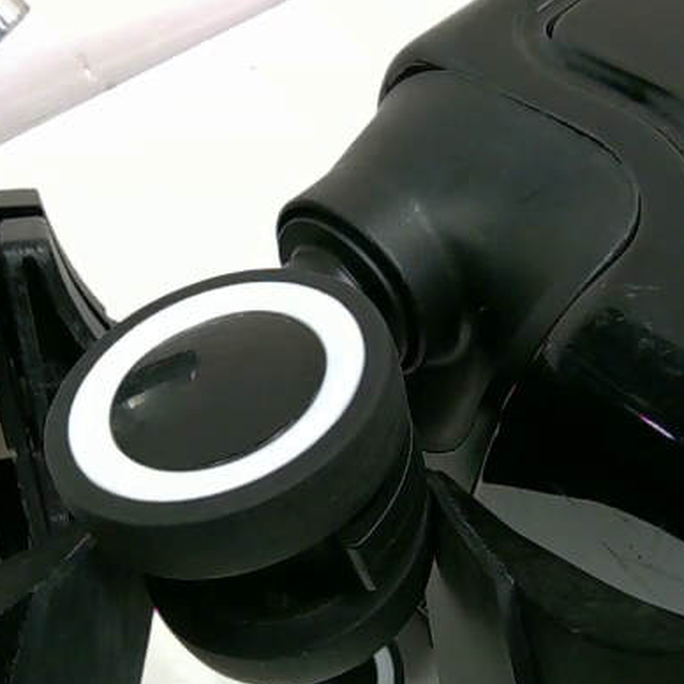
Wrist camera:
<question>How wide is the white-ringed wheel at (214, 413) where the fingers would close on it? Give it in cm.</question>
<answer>4.9 cm.</answer>
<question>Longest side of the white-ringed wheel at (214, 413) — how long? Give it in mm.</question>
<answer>74 mm.</answer>
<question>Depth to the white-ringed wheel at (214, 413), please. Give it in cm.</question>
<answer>10.5 cm.</answer>
